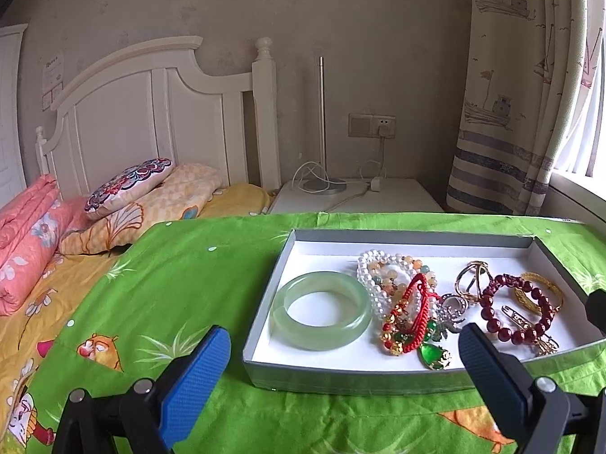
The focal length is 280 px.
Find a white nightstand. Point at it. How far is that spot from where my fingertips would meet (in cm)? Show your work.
Where the fingertips would meet: at (343, 322), depth ≈ 13.1 cm
White nightstand: at (399, 194), depth ≈ 88.7 cm
Ahead = object depth - fingertip depth = 88.7 - 13.1 = 75.6 cm
Right of the fingertips ≈ 18.0 cm
Down from the fingertips ≈ -21.8 cm
Straight-line distance = √(ahead² + right² + down²) = √(75.6² + 18.0² + (-21.8)²) = 80.7 cm
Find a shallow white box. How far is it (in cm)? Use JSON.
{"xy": [509, 257], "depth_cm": 29.2}
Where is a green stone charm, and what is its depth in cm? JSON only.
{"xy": [434, 357], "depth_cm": 18.0}
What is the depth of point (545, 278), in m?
0.246
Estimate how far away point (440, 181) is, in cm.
105.8
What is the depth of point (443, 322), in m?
0.198
